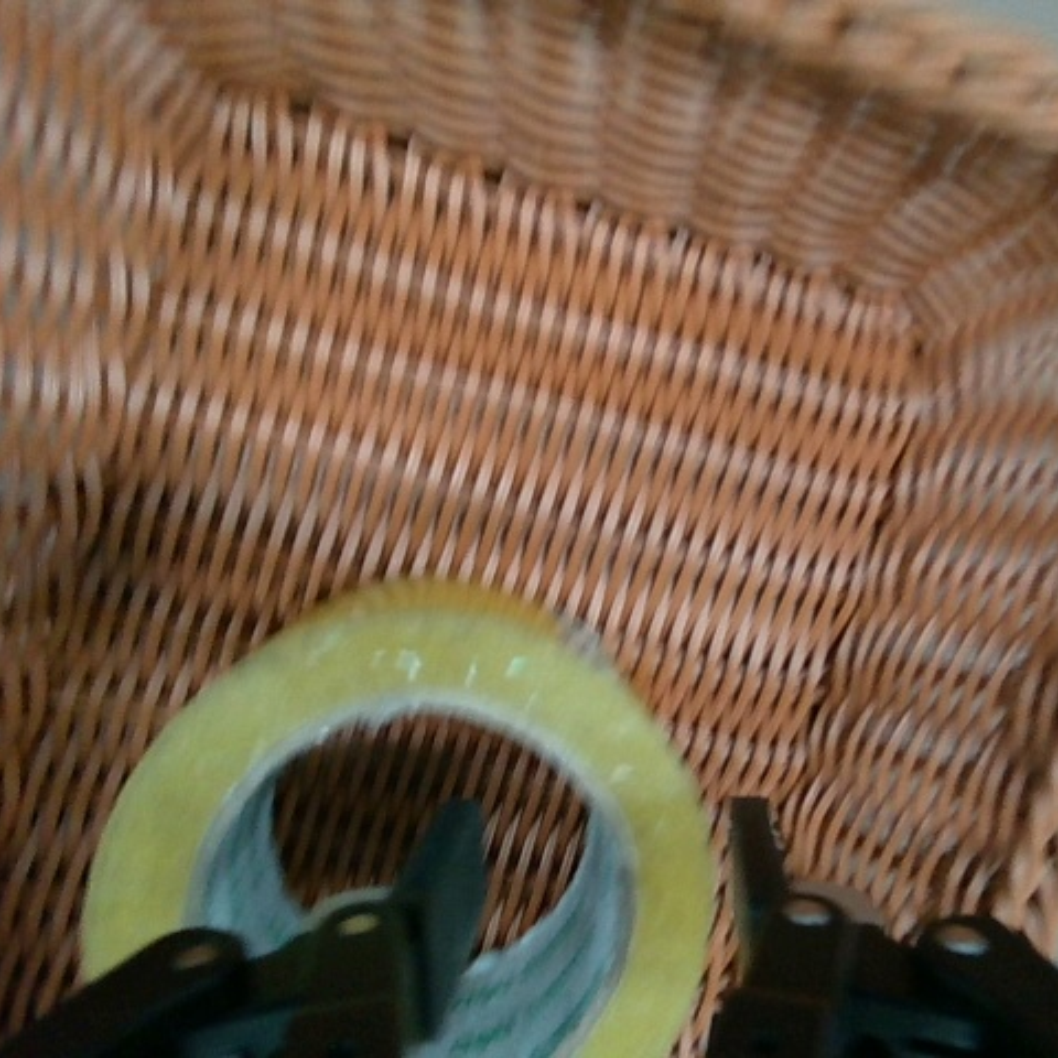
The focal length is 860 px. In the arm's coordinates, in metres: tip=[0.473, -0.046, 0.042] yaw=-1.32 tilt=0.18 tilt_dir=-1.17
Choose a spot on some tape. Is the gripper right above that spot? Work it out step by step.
Tape: at (598, 981)
Where the gripper would land: (603, 842)
Gap right in the image ≈ -0.002 m
Gap up in the image ≈ -0.024 m
Image right, in the arm's axes = (cos(yaw), sin(yaw)) = (cos(-1.32), sin(-1.32)) = (0.248, -0.969)
Image up, in the arm's axes = (-sin(yaw), cos(yaw)) = (0.969, 0.248)
Move = gap right × image right + gap up × image up = -0.002 × (0.248, -0.969) + (-0.024) × (0.969, 0.248) = (-0.024, -0.004) m
Goal = tip + move = (0.473, -0.046) + (-0.024, -0.004) = (0.449, -0.050) m
Distance to move = √((-0.024)² + (-0.004)²) = 0.024 m
Lined up (within 0.02 m)? 0.024 ≥ 0.02, so no
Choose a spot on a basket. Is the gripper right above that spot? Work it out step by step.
Basket: at (803, 342)
Where the gripper would land: (603, 842)
Gap right in the image ≈ 0.051 m
Gap up in the image ≈ 0.099 m
Image right, in the arm's axes = (cos(yaw), sin(yaw)) = (cos(-1.32), sin(-1.32)) = (0.248, -0.969)
Image up, in the arm's axes = (-sin(yaw), cos(yaw)) = (0.969, 0.248)
Move = gap right × image right + gap up × image up = 0.051 × (0.248, -0.969) + 0.099 × (0.969, 0.248) = (0.109, -0.025) m
Goal = tip + move = (0.473, -0.046) + (0.109, -0.025) = (0.582, -0.071) m
Distance to move = √(0.109² + (-0.025)²) = 0.112 m
Lined up (within 0.02 m)? 0.112 ≥ 0.02, so no
